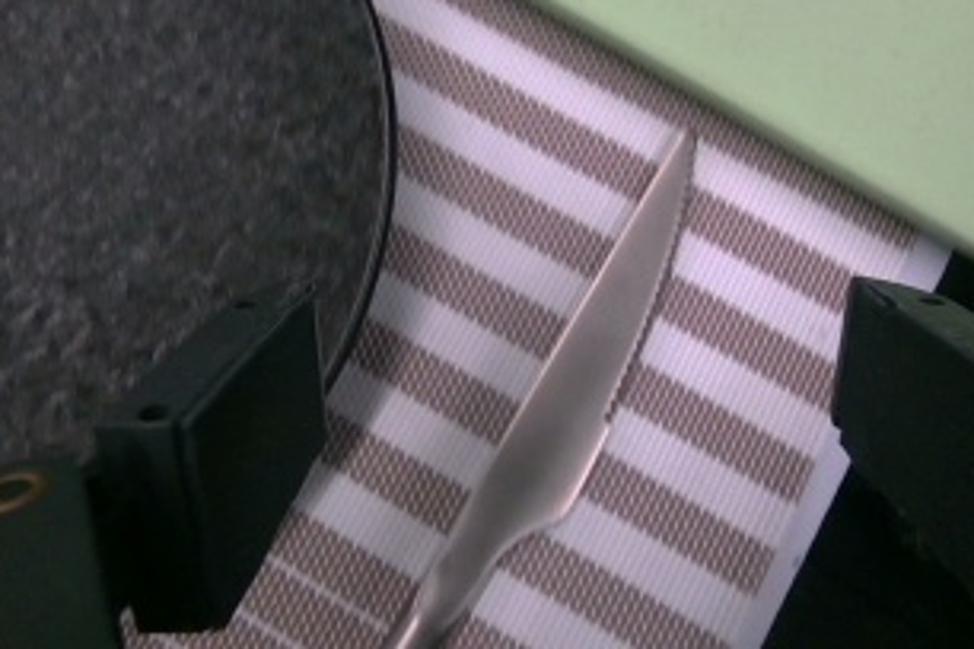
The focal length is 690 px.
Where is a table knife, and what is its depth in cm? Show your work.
Position in the image: (580, 380)
Edge pixels: (533, 387), (607, 430)
Apparent size = √((607 − 533)² + (430 − 387)²) = 86 px
Actual size ≈ 2.0 cm
Distance from the camera = focal length × actual size ÷ apparent size = 690 × 2.0 ÷ 86 = 16.0 cm
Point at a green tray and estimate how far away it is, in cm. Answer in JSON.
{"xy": [886, 42], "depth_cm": 18.2}
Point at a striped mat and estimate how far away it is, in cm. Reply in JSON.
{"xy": [517, 205], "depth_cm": 17.6}
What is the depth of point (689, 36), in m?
0.183
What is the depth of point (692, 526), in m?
0.162
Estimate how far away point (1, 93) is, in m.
0.180
